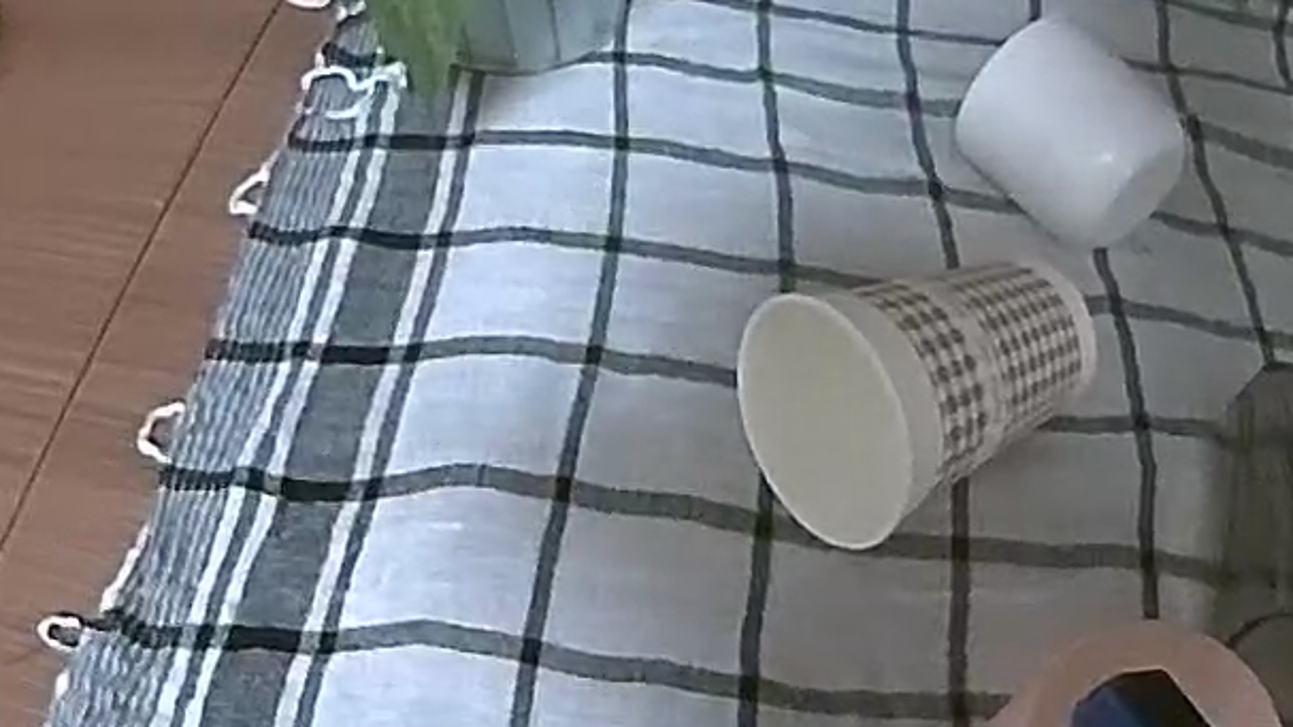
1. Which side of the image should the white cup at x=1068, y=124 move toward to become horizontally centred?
Left
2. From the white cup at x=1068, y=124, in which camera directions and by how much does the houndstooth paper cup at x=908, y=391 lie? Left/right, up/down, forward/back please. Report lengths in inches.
3.4 in to the left; 3.3 in down; 3.6 in back
